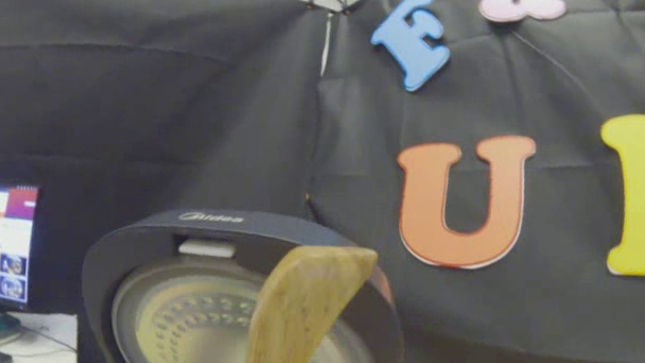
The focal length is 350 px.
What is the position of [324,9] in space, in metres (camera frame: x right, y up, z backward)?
(0.039, 0.796, -1.248)

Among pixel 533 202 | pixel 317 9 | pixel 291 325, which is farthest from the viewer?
pixel 317 9

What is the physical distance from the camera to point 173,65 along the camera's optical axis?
96.3cm

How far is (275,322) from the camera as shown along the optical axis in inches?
3.36

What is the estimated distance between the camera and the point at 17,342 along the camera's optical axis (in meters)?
0.458

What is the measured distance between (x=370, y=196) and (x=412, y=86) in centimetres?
37.6

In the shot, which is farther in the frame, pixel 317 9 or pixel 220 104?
pixel 317 9

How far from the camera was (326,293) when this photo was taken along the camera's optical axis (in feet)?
0.300

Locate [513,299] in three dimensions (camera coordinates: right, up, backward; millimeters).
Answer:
(384, -230, -568)

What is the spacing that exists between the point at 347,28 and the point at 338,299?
134.2 centimetres

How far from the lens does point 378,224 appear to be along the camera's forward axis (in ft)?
2.902

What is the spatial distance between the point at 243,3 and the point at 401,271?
3.615ft

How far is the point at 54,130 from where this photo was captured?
79.2 centimetres

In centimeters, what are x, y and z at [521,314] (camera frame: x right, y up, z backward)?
(39.5, -25.5, -54.3)

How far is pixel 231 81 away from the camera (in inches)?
39.97

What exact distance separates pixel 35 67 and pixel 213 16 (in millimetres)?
611

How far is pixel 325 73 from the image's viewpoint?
46.03 inches

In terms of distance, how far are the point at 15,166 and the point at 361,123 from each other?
1.043 metres

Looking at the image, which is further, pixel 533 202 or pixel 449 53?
pixel 449 53

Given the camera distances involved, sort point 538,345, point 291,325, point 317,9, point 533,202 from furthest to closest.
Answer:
point 317,9, point 533,202, point 538,345, point 291,325

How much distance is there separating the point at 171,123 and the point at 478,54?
87.0 centimetres

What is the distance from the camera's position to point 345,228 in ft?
3.129

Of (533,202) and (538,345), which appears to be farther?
(533,202)
